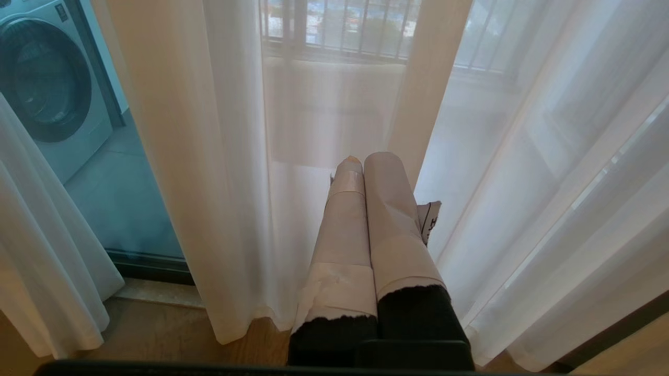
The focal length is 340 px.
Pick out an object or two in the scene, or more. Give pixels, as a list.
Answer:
- washing machine (47, 84)

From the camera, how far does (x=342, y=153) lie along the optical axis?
25.02 inches

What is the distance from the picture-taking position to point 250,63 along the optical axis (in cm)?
53.8
